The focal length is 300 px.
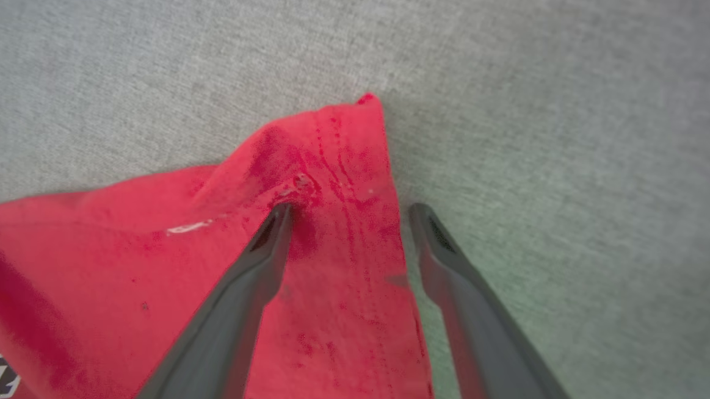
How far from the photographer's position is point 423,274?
0.090 m

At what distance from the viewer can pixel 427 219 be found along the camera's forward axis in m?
0.092

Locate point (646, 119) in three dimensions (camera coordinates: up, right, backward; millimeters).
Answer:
(24, 87, -87)

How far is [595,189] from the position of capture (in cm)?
9.1

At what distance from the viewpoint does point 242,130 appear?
10.6 centimetres

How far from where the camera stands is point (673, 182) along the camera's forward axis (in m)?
0.088

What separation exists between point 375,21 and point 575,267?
3.99 inches

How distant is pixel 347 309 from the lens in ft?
0.349

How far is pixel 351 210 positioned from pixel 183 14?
94 millimetres

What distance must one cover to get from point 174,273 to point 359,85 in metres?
0.103

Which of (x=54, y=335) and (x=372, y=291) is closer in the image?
(x=372, y=291)

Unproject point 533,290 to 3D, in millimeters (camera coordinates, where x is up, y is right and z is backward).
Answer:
(-30, 59, -99)

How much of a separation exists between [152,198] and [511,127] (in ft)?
0.410

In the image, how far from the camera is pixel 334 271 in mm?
105

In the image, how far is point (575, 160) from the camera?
0.091 m

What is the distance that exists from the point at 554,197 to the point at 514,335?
2.02 inches

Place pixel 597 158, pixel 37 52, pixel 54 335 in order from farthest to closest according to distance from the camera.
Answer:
pixel 54 335 > pixel 37 52 > pixel 597 158

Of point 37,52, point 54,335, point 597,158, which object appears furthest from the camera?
point 54,335

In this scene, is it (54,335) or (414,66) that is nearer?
(414,66)

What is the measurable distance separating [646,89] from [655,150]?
0.018 m

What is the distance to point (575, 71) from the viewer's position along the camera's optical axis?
8.8cm

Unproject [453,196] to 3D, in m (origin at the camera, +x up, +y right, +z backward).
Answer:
(0.001, 0.032, -0.098)
